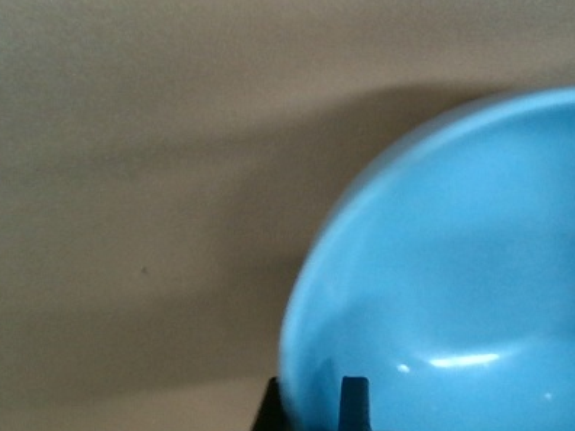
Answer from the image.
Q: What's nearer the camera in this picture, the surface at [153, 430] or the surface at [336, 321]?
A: the surface at [336, 321]
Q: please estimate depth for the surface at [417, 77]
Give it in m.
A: 0.158 meters
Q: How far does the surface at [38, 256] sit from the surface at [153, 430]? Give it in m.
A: 0.076 meters
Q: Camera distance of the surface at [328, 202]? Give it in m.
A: 0.174 meters
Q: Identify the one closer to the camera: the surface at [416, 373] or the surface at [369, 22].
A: the surface at [369, 22]
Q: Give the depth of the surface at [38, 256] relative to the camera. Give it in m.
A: 0.181 meters
